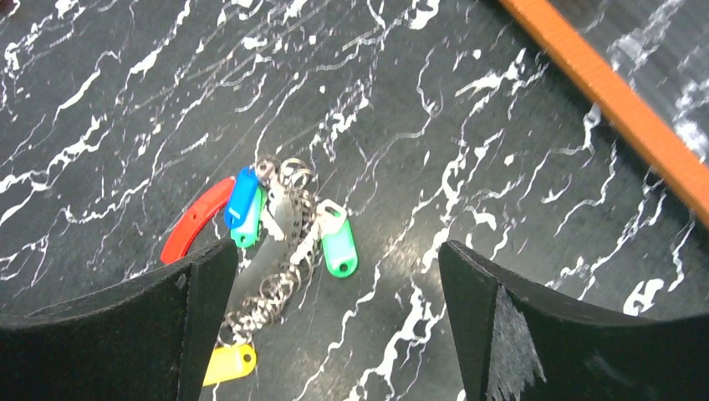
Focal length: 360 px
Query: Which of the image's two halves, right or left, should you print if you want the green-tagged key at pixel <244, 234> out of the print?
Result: right
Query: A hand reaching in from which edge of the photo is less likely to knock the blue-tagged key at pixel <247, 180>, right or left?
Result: right
